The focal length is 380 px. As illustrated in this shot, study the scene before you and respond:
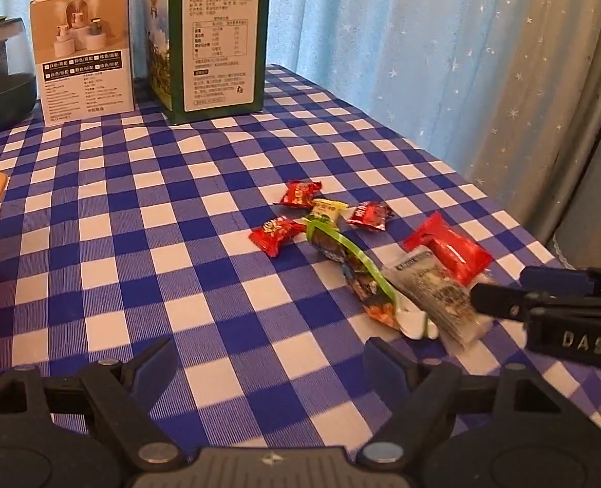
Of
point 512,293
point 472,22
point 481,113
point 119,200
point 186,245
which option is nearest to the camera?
point 512,293

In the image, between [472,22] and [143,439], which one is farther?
[472,22]

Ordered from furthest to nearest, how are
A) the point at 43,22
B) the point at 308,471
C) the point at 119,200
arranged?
the point at 43,22 → the point at 119,200 → the point at 308,471

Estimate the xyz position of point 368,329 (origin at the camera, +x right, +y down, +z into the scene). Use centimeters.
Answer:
(4.5, 5.7, 24.8)

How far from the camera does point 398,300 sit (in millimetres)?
239

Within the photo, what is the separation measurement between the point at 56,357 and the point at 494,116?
46.42 inches

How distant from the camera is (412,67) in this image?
0.795 m

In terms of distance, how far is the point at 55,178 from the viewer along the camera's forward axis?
328 mm

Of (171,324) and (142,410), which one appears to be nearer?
(142,410)

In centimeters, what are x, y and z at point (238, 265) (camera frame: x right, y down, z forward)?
(-4.5, 1.6, 27.8)

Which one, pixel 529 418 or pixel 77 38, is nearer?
pixel 529 418

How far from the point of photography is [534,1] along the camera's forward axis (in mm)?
742

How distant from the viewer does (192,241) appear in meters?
0.290

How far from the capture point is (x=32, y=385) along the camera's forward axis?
0.229 feet

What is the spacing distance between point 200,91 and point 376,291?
330 mm

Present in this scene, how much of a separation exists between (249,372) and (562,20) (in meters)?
1.162

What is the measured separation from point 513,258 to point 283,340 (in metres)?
0.239

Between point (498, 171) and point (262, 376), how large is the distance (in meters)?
1.139

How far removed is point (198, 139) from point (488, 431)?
0.407 metres

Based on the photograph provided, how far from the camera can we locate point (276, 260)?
0.943 ft

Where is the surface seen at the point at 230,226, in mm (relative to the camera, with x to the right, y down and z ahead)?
(-57, -15, 311)

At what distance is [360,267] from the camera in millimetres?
258

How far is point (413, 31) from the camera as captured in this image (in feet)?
2.418
